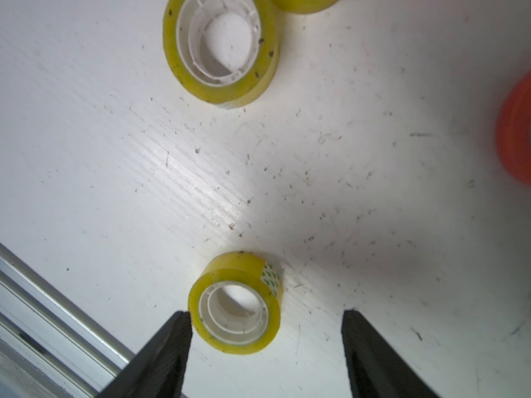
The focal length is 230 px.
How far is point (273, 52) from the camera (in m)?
0.092
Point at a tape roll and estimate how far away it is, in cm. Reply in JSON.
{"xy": [235, 295], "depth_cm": 13.5}
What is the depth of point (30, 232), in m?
0.145
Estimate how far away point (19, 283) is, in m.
0.152
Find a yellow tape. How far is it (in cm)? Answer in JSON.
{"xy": [233, 95], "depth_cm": 9.7}
